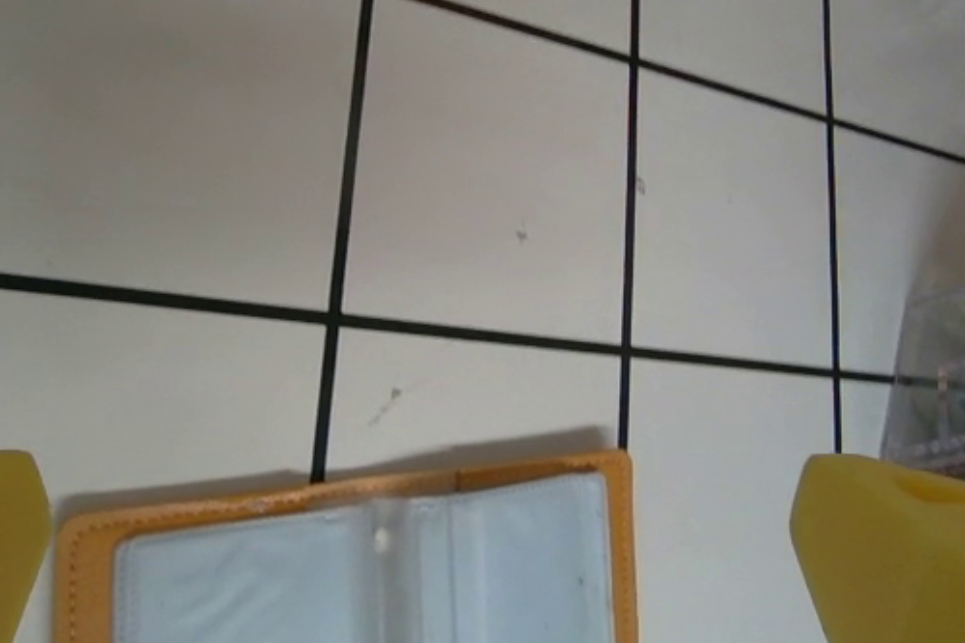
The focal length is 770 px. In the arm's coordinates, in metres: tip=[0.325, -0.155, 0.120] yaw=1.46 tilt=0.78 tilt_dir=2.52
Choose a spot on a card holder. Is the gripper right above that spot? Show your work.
Card holder: at (356, 574)
Where the gripper would land: (225, 425)
Gap right in the image ≈ 0.033 m
Gap up in the image ≈ -0.037 m
Image right, in the arm's axes = (cos(yaw), sin(yaw)) = (cos(1.46), sin(1.46)) = (0.111, 0.994)
Image up, in the arm's axes = (-sin(yaw), cos(yaw)) = (-0.994, 0.111)
Move = gap right * image right + gap up * image up = 0.033 * (0.111, 0.994) + (-0.037) * (-0.994, 0.111) = (0.040, 0.029) m
New position = tip + move = (0.325, -0.155) + (0.040, 0.029) = (0.365, -0.126) m
Length of the move = sqrt(0.040^2 + 0.029^2) = 0.049 m
Lined up (within 0.02 m)? 0.049 >= 0.02, so no
